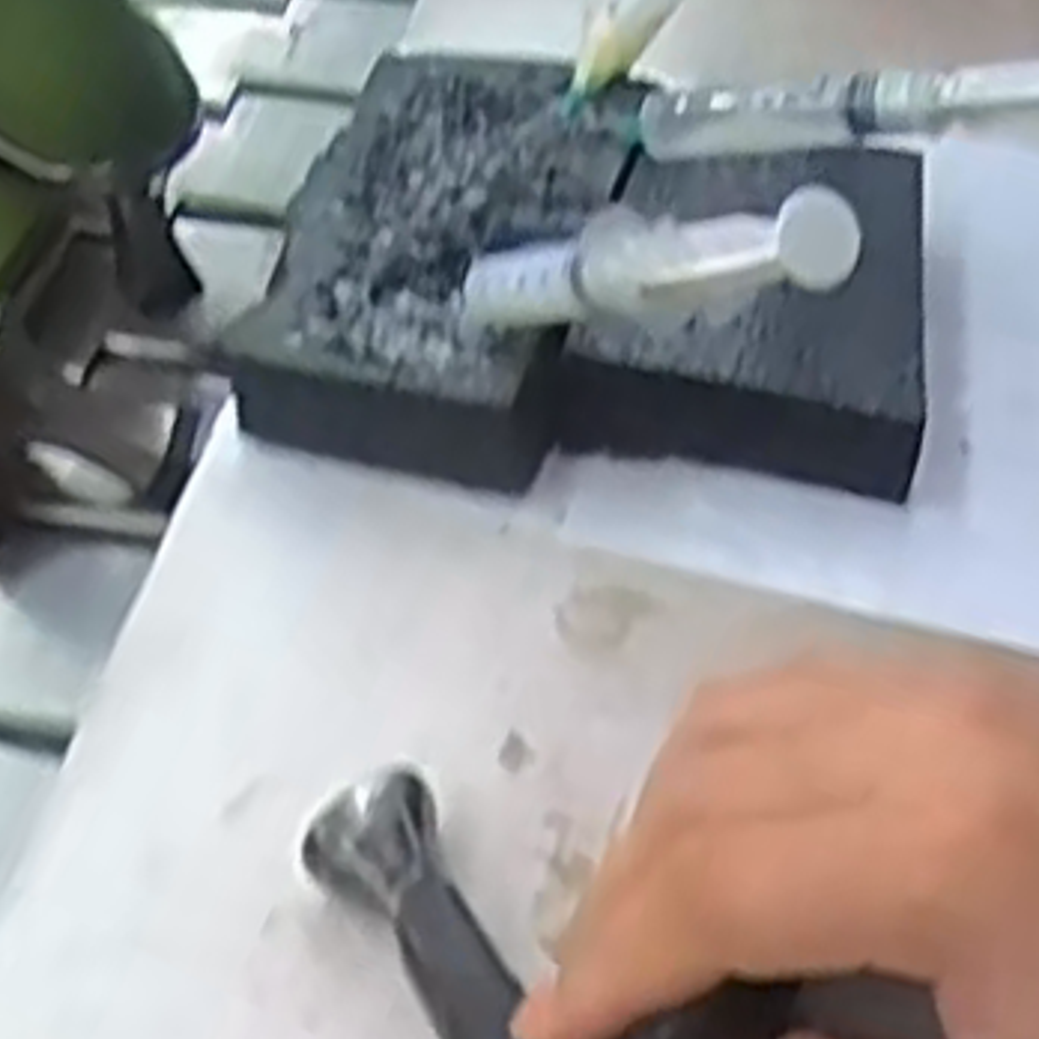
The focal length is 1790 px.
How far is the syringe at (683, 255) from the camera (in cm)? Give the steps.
Edges: (461, 286), (860, 240)
True span ≈ 8.2 cm
Span in the image = √((860 - 461)² + (286 - 240)²) = 402 px
Distance = focal length · true span / span in the image = 1790 · 8.2 / 402 = 36.5 cm
